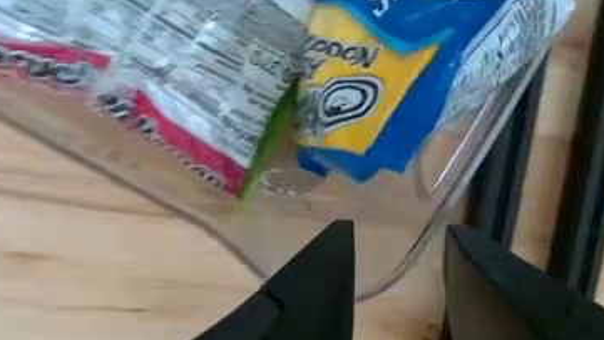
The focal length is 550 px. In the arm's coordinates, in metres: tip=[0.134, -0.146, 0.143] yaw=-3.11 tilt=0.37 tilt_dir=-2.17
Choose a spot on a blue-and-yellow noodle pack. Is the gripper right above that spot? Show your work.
Blue-and-yellow noodle pack: pixel (445, 2)
Spot straight below the gripper: (301, 170)
Offset right in the picture ~ 0.030 m
Offset up in the picture ~ 0.060 m
Picture right, in the arm's axes = (cos(yaw), sin(yaw)) = (cos(-3.11), sin(-3.11)) = (-1.000, -0.032)
Picture up, in the arm's axes = (-sin(yaw), cos(yaw)) = (0.032, -1.000)
Move = offset right * picture right + offset up * picture up = 0.030 * (-1.000, -0.032) + 0.060 * (0.032, -1.000) = (-0.028, -0.061) m
Target = tip + move = (0.134, -0.146) + (-0.028, -0.061) = (0.106, -0.207) m
Distance to move = sqrt((-0.028)**2 + (-0.061)**2) = 0.067 m
Lined up (within 0.02 m)? 0.067 >= 0.02, so no
